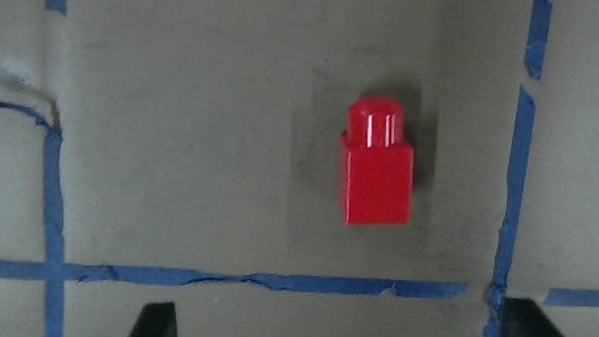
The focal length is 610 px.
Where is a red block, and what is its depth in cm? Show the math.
Pixel: (377, 155)
Edge pixels: (378, 97), (378, 222)
Size in pixels = 222 - 97 = 125 px
Real size ≈ 5.9 cm
Distance = focal length * real size / size in pixels = 610 * 5.9 / 125 = 28.8 cm
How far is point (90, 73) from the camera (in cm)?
30.4
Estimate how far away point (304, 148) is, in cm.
31.6
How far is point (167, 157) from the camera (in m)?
0.314
